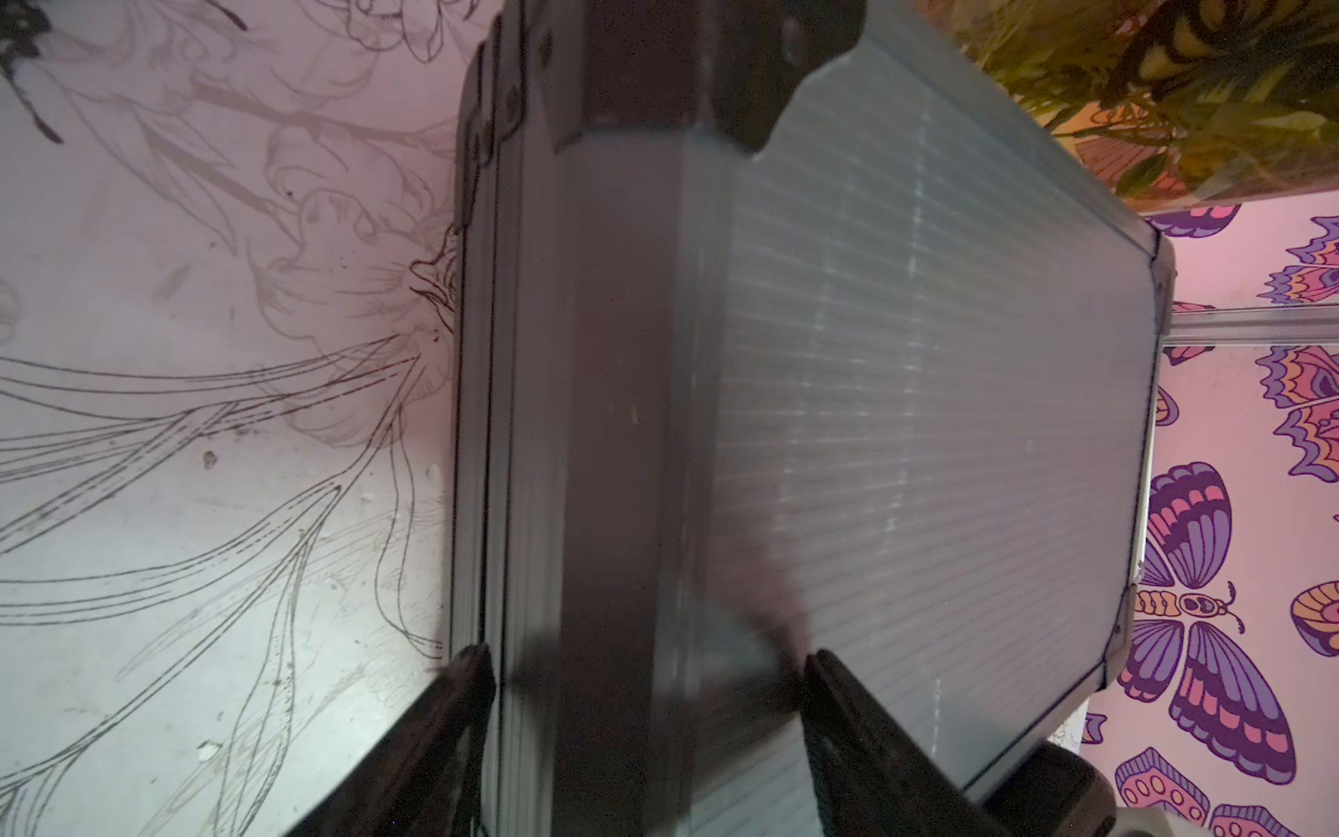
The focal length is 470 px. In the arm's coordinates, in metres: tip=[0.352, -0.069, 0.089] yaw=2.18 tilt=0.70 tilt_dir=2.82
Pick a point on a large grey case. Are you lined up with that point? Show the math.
Large grey case: pixel (816, 306)
Where the gripper would land, going straight down: (649, 675)
Gap right in the image ≈ 0.019 m
Gap up in the image ≈ 0.068 m
Image right, in the arm's axes = (cos(yaw), sin(yaw)) = (cos(2.18), sin(2.18)) = (-0.572, 0.820)
Image up, in the arm's axes = (-sin(yaw), cos(yaw)) = (-0.820, -0.572)
Move = gap right × image right + gap up × image up = 0.019 × (-0.572, 0.820) + 0.068 × (-0.820, -0.572) = (-0.067, -0.023) m
Goal = tip + move = (0.352, -0.069) + (-0.067, -0.023) = (0.285, -0.092) m
Distance to move = √((-0.067)² + (-0.023)²) = 0.071 m
Lined up (within 0.02 m)? 0.071 ≥ 0.02, so no
